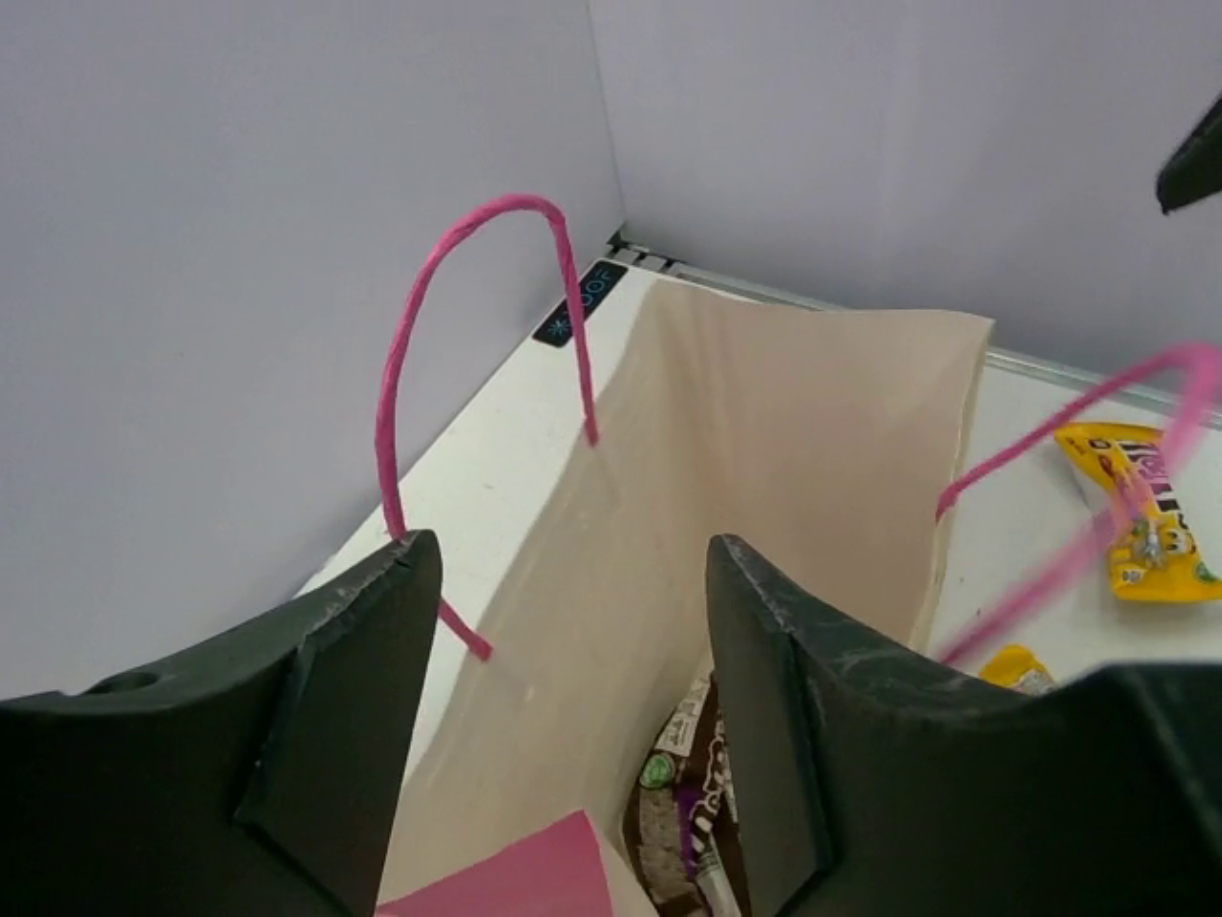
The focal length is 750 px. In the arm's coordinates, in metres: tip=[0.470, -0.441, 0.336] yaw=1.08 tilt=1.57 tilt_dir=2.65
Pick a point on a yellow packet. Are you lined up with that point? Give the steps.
Yellow packet: at (1156, 564)
Spot straight below the gripper: (685, 852)
Offset right in the image ~ 0.262 m
Offset up in the image ~ 0.133 m
Image right, in the arm's axes = (cos(yaw), sin(yaw)) = (cos(1.08), sin(1.08)) = (0.471, 0.882)
Image up, in the arm's axes = (-sin(yaw), cos(yaw)) = (-0.882, 0.471)
Move = offset right * image right + offset up * image up = 0.262 * (0.471, 0.882) + 0.133 * (-0.882, 0.471) = (0.006, 0.294) m
Goal = tip + move = (0.470, -0.441) + (0.006, 0.294) = (0.476, -0.147) m
Length of the move = sqrt(0.006**2 + 0.294**2) = 0.294 m
Lined up (within 0.02 m)? 0.294 >= 0.02, so no
